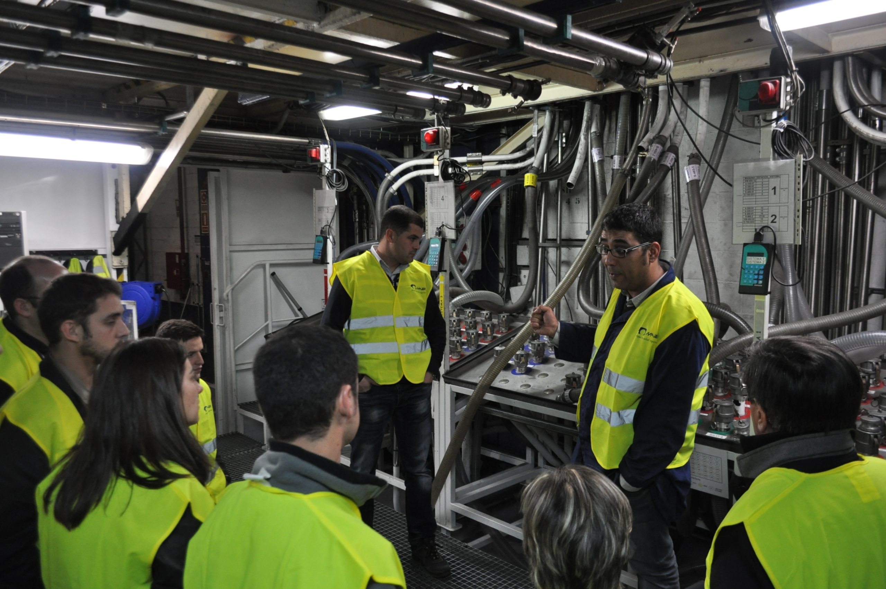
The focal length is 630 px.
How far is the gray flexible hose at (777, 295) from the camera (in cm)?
324.0
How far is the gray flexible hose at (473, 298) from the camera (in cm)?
404.3
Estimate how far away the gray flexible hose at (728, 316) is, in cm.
311.9
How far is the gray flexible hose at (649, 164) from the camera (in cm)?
358.2
